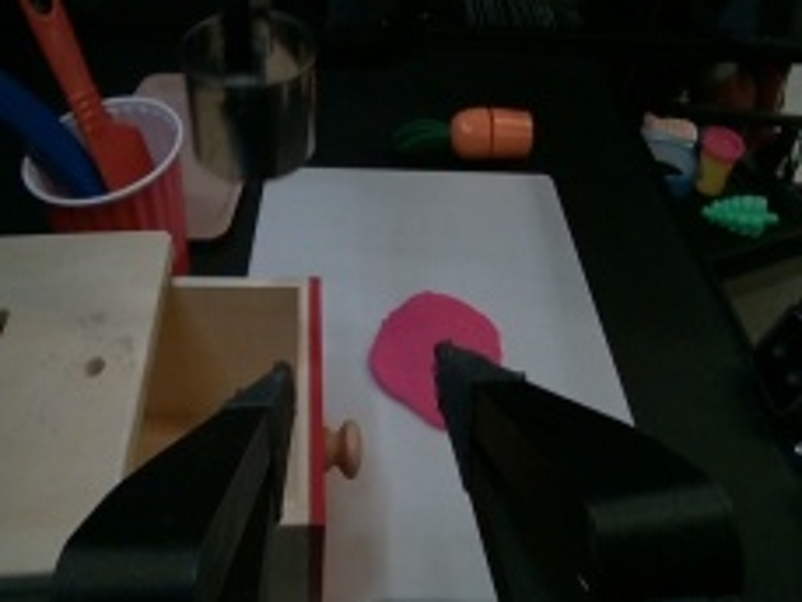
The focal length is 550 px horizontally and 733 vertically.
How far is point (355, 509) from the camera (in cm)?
31.2
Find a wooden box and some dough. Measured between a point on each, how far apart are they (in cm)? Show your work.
Wooden box: at (40, 372), depth ≈ 23.3 cm
Dough: at (401, 358), depth ≈ 36.7 cm
Offset in the image plane ≈ 16.5 cm
Depth offset = 36.7 - 23.3 = 13.4 cm
Straight-line distance = √(offset in the image plane² + depth offset²) = √(16.5² + 13.4²) = 21.3 cm
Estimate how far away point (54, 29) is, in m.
0.34
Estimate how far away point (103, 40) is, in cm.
67.8
